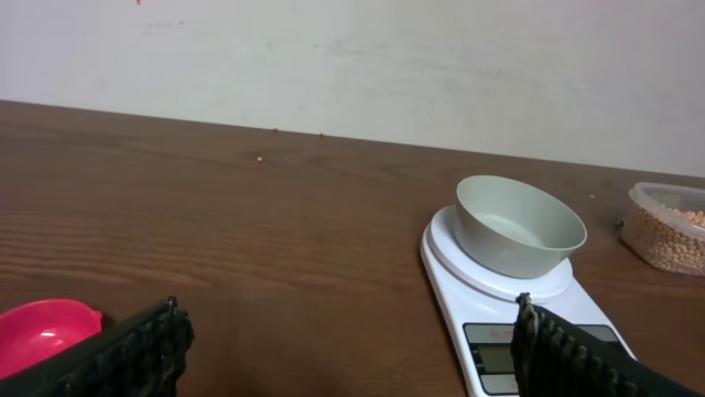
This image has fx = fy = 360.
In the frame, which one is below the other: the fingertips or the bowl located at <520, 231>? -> the fingertips
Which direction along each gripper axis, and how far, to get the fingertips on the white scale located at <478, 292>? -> 10.9 cm right, then 14.0 cm down, then 17.5 cm forward
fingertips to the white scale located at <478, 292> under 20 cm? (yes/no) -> no
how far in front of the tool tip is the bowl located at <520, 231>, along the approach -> roughly 25.5 cm
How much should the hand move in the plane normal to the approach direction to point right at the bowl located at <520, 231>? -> 17.5 cm right, then 12.5 cm down
